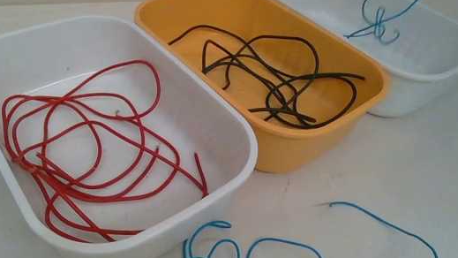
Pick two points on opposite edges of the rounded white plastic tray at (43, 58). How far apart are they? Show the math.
Physical size ~ 16.3 cm
Edge pixels: (6, 181), (202, 81)
Size in the image = sqrt((202 - 6)**2 + (181 - 81)**2) = 220 px
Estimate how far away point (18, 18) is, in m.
0.449
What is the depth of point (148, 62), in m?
0.335
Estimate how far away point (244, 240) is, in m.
0.267
